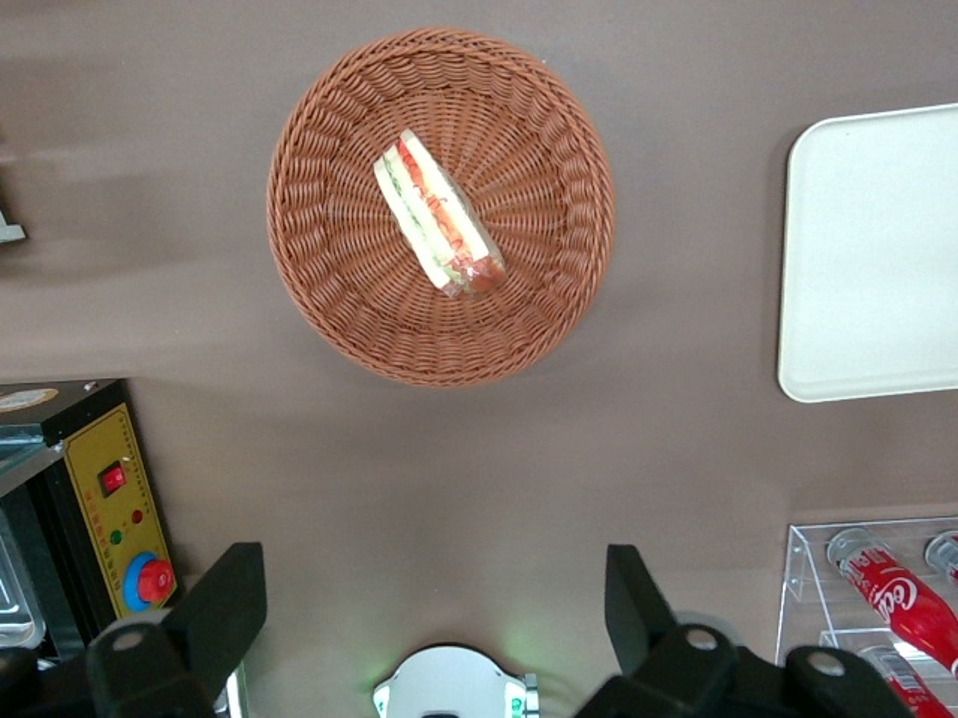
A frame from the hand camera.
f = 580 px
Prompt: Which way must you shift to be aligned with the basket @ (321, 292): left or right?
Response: Left!

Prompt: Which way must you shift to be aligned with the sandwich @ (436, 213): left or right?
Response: Left!

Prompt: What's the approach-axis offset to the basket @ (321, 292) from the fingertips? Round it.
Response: About 38 centimetres.

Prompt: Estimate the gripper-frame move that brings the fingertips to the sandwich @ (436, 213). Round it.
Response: 2 centimetres to the left; 12 centimetres up; 30 centimetres forward.

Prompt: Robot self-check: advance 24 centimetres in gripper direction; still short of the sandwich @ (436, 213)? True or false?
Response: true

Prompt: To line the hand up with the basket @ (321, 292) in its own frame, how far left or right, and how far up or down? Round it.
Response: 13 centimetres to the left; 6 centimetres up.

